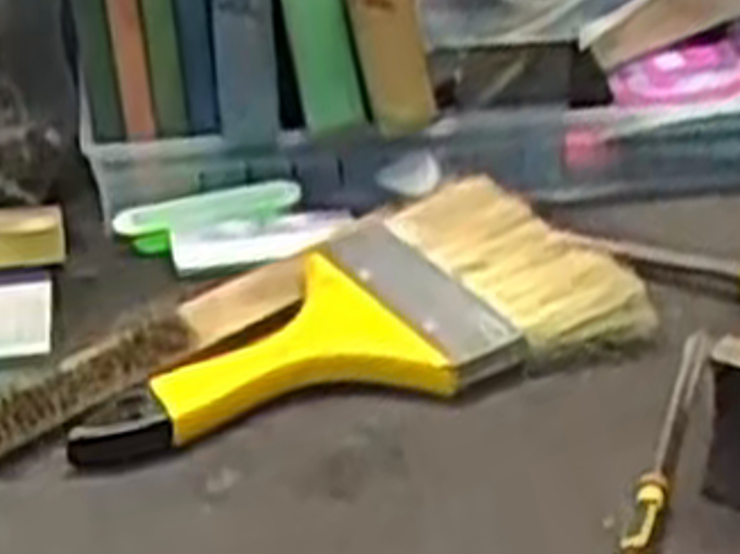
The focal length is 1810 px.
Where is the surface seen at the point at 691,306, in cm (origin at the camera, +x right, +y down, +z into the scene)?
(13.1, 1.2, 73.7)

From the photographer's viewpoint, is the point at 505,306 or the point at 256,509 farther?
the point at 505,306

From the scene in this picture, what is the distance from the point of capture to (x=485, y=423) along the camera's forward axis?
681 mm

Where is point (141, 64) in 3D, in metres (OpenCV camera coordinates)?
(-0.108, -0.100, 0.855)

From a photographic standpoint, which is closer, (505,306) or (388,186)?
(505,306)

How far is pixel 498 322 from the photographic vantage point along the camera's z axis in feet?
2.325

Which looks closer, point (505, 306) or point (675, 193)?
point (505, 306)

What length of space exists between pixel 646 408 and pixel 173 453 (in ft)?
0.596

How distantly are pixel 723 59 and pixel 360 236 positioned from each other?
0.228 m

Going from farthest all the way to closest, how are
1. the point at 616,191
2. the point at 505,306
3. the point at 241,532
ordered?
the point at 616,191, the point at 505,306, the point at 241,532

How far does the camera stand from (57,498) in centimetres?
63.3

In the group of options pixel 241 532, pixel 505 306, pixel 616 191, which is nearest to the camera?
pixel 241 532

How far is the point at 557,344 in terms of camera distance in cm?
71.0

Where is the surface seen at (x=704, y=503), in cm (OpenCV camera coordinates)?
(11.7, 7.9, 63.1)

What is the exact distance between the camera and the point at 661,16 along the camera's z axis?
34.43 inches

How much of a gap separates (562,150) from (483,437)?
21.3 centimetres

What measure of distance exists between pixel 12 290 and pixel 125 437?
10.3cm

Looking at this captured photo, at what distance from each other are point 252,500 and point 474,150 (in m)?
0.249

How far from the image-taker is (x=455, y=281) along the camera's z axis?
0.728 metres

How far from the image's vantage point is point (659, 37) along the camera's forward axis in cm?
87.7

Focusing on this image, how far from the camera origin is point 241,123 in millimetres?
805

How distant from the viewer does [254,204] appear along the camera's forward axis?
2.654ft

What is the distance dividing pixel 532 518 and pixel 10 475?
18.6 cm
